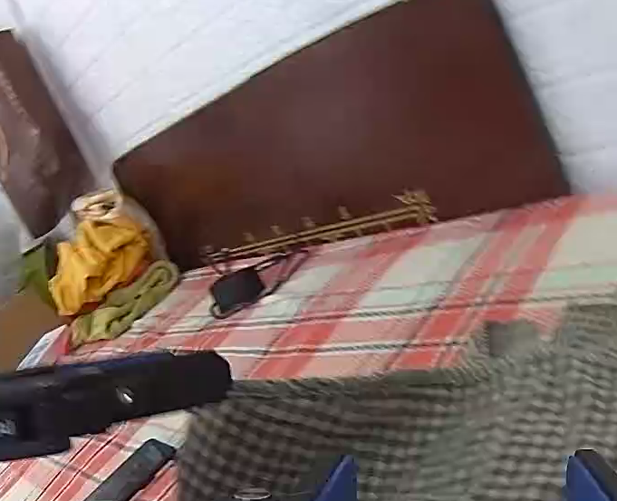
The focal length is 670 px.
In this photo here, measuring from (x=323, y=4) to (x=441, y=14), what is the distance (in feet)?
0.527

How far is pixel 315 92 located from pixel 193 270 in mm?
512

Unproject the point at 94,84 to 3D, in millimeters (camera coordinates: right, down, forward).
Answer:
(-388, -291, 1142)

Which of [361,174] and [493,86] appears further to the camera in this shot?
[361,174]

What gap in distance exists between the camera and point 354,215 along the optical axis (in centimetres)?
86.7

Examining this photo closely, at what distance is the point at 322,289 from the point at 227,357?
13.1cm

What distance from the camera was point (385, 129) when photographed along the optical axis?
75.8 centimetres

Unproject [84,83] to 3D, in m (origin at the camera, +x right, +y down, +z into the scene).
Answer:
(-0.416, -0.300, 1.167)

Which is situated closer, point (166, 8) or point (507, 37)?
point (507, 37)

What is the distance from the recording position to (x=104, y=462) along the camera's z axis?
682 mm

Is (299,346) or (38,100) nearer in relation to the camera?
(299,346)

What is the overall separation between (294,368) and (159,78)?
1.896 ft

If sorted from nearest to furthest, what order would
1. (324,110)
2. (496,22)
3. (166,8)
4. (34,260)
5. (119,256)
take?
(496,22) < (324,110) < (166,8) < (119,256) < (34,260)

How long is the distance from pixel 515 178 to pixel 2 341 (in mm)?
1163

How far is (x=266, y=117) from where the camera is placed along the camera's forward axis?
882mm

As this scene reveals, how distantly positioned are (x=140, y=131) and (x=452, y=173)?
0.603 meters

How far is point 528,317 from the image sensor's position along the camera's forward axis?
476mm

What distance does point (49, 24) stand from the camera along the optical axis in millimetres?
1145

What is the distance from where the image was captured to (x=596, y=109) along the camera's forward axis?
23.28 inches

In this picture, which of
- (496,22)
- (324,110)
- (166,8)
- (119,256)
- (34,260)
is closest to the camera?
(496,22)

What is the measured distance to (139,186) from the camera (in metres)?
1.195

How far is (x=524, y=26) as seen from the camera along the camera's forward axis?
598 mm

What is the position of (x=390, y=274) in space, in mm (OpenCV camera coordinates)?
(85, 25, 696)
